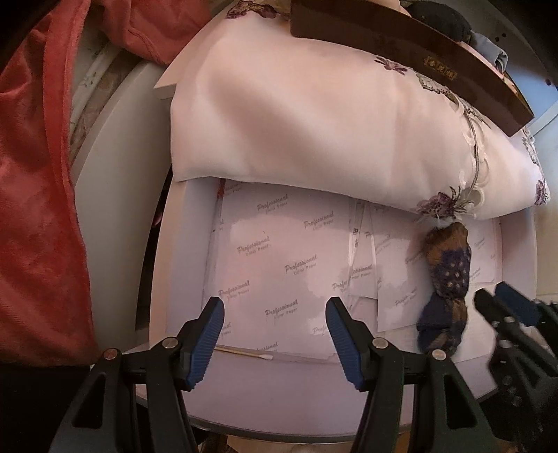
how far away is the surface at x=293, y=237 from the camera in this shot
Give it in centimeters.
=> Looks like 19.4 cm.
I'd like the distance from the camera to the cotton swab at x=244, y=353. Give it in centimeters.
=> About 18.4 cm from the camera.
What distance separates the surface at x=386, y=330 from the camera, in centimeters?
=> It's 18.0 cm away.
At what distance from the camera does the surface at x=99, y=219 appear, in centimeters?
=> It's 13.8 cm away.
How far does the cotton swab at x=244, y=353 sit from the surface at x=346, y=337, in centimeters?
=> I'd say 13.6 cm.
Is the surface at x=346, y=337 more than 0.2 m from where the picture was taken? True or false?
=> false
